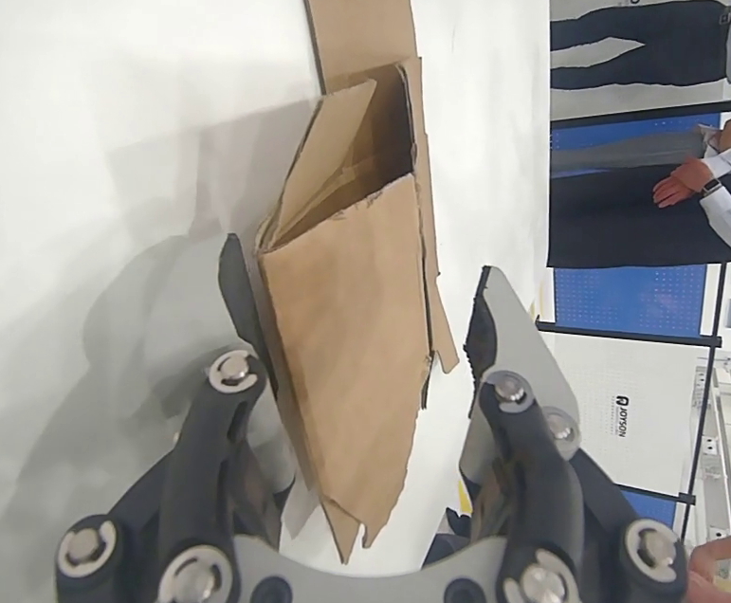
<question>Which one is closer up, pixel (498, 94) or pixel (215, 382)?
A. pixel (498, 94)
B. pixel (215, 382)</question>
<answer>B</answer>
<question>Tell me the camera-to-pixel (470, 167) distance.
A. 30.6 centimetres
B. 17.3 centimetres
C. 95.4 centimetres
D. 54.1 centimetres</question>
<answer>A</answer>
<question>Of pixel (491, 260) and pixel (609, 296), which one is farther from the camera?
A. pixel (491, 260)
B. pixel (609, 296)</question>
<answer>B</answer>
